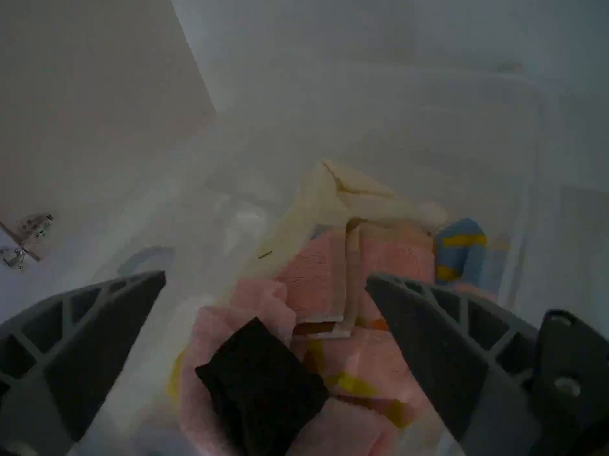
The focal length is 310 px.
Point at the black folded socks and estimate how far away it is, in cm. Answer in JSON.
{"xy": [260, 387], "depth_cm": 22.5}
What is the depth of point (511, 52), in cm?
35.7
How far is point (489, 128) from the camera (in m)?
0.44
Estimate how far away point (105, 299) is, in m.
0.08
